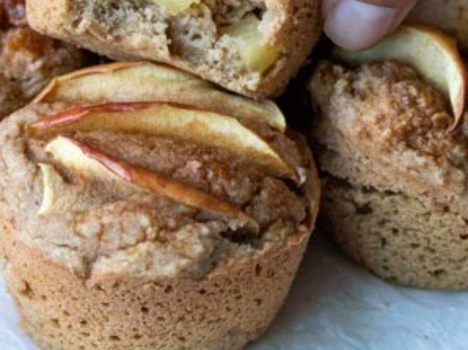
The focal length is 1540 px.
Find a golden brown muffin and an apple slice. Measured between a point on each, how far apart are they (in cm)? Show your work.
Golden brown muffin: pixel (148, 220), depth ≈ 31.6 cm
Apple slice: pixel (168, 126), depth ≈ 33.2 cm
Offset across the image ≈ 1.9 cm
Depth offset = 33.2 - 31.6 = 1.6 cm
Straight-line distance = √(offset across the image² + depth offset²) = √(1.9² + 1.6²) = 2.5 cm
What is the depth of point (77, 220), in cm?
31.9
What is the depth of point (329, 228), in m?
0.370
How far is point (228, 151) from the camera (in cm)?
33.2
